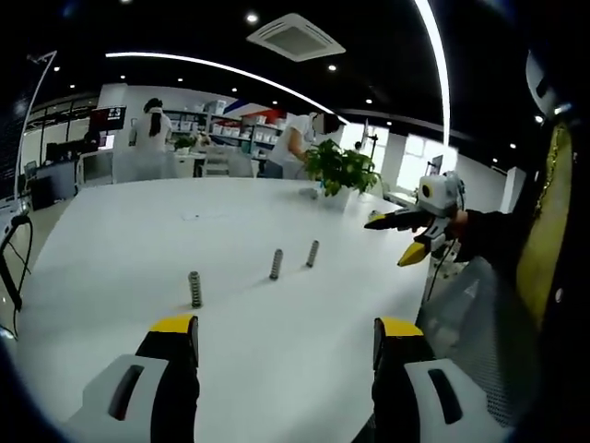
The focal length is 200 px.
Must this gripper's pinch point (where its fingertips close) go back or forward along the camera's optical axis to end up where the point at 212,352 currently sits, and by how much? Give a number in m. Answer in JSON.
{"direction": "forward", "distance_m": 0.066}

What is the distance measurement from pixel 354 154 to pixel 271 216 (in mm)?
494

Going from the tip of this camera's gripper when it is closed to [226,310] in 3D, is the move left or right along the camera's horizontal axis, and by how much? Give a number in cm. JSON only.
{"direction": "left", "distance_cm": 9.2}

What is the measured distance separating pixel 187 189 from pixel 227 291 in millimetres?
678

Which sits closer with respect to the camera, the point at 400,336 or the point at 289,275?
the point at 400,336

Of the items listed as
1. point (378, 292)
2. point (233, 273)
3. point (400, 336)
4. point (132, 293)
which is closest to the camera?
point (400, 336)

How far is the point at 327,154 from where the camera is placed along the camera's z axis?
841mm

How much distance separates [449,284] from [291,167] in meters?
1.529

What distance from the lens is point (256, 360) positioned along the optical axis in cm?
18.7

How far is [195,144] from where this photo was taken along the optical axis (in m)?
3.348

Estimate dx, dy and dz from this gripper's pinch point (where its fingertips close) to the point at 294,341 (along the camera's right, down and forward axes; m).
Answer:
(0.003, 0.085, 0.109)

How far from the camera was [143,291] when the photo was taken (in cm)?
22.6

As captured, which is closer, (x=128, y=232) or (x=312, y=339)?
(x=312, y=339)

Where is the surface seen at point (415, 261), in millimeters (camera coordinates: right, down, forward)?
(185, 46, 242)

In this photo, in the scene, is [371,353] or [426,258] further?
[426,258]

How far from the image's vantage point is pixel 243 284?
310 mm

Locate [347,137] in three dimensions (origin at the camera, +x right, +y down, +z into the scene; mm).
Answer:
(1792, -2904, 5407)

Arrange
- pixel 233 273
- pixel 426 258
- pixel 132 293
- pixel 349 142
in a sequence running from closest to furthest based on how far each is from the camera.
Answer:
pixel 132 293
pixel 233 273
pixel 426 258
pixel 349 142

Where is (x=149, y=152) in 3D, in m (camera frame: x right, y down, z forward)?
(-0.863, -0.480, 0.910)

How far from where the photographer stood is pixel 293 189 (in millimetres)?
1222

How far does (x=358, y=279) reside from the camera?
394 mm

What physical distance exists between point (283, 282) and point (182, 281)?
0.572 ft

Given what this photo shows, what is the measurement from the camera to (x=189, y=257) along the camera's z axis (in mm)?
340

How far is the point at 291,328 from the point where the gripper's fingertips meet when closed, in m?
0.150

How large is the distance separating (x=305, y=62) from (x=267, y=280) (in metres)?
4.140

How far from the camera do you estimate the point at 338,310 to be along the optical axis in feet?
0.966

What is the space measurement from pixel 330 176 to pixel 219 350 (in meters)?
0.811
